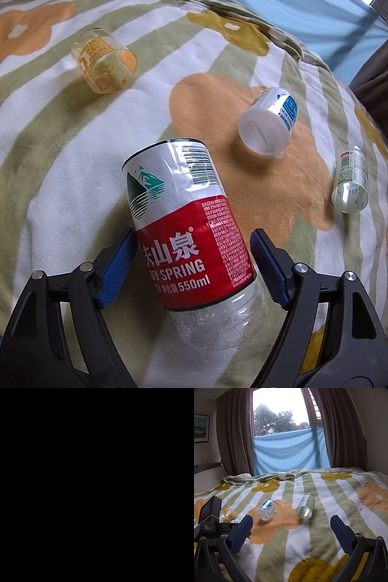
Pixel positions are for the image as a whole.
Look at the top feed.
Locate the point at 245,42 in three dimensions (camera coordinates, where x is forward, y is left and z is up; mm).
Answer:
(327, -126, 366)

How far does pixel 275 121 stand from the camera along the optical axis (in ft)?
0.546

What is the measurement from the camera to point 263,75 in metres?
0.291

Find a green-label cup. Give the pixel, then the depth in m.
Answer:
(350, 182), 0.183 m

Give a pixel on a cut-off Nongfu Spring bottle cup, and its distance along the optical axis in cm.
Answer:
(185,239), 8.4 cm

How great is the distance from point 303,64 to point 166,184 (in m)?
0.606

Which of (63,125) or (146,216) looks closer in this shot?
(146,216)

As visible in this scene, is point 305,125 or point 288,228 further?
point 305,125

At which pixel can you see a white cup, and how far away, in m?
(269, 124), 0.171 m

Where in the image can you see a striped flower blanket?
[43, 185]

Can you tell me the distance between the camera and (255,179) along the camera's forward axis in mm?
188

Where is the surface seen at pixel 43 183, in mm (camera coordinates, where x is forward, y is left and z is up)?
(115, 123, 6)

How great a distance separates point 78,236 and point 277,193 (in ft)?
0.632

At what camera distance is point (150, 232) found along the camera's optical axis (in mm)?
90

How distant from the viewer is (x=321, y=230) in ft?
0.622

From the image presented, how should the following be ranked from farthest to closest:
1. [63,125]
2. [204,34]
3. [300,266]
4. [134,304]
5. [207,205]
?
[204,34]
[63,125]
[134,304]
[207,205]
[300,266]

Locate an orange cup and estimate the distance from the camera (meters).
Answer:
(104, 62), 0.135 meters

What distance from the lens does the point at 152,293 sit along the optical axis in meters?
0.124

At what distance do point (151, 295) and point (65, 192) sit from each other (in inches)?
4.03

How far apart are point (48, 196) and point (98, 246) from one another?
5.7 centimetres

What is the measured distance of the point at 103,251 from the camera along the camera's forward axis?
0.084m

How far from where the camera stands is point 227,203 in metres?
0.105
